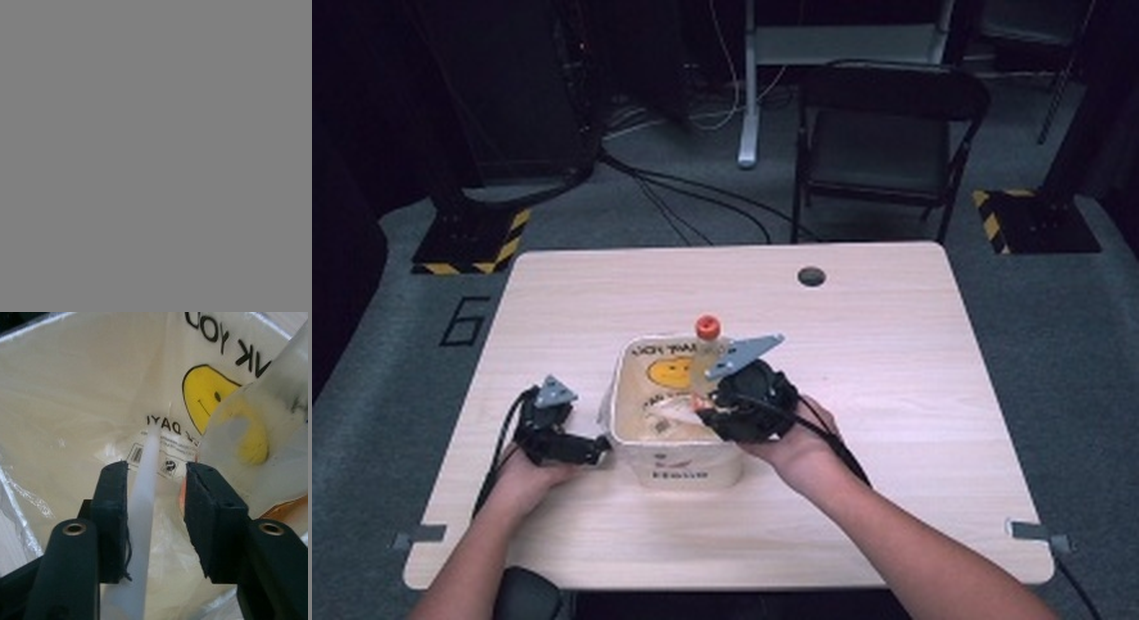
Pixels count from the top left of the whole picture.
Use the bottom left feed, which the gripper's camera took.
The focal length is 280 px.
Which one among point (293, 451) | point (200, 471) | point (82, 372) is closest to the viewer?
point (200, 471)

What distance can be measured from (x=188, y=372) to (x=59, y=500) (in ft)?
0.504

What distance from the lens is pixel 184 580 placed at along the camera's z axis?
0.227 meters

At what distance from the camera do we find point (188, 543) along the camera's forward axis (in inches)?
9.42

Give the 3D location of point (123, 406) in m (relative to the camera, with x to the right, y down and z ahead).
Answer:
(-0.026, -0.051, 0.239)

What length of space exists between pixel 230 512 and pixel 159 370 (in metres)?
0.178

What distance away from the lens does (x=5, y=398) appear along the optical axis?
14.3 cm

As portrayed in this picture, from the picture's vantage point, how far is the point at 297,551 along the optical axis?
6.4 centimetres

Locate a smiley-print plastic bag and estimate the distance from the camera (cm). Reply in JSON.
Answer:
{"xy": [55, 434], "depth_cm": 20.3}

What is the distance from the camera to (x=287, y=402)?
0.111 meters

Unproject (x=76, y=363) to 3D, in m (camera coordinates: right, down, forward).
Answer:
(-0.051, -0.066, 0.177)

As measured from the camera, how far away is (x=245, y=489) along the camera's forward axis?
0.476 ft

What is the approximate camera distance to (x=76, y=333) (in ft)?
0.532

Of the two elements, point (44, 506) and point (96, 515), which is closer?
point (96, 515)

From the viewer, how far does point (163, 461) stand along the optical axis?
0.270m

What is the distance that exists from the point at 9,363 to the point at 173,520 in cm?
17.2

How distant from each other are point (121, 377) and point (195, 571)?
0.544 feet

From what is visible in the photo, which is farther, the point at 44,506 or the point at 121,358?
the point at 121,358
